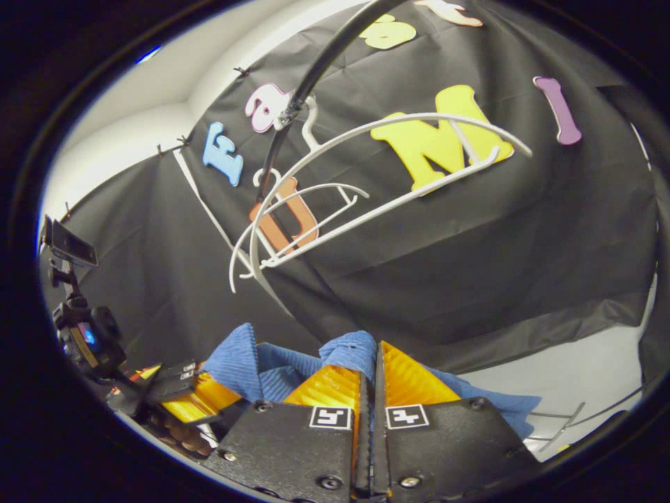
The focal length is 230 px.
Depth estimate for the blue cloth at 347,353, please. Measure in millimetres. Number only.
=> 116
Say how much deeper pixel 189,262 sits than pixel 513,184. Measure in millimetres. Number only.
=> 284
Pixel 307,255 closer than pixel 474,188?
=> No
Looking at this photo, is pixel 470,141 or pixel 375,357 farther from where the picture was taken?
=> pixel 470,141
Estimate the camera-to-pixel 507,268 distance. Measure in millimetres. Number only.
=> 600
